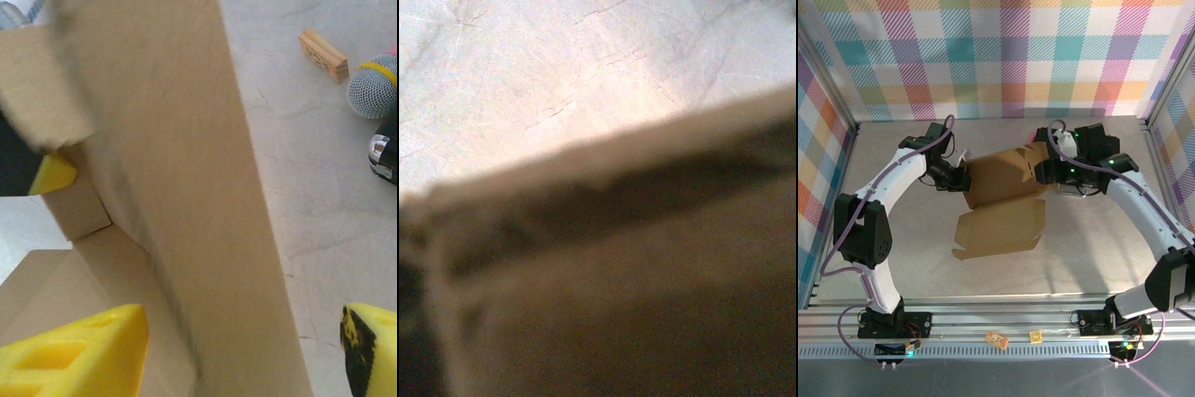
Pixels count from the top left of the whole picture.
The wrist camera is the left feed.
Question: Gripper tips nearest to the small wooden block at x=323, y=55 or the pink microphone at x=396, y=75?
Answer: Considering the small wooden block at x=323, y=55 and the pink microphone at x=396, y=75, the one nearest the gripper tips turns out to be the pink microphone.

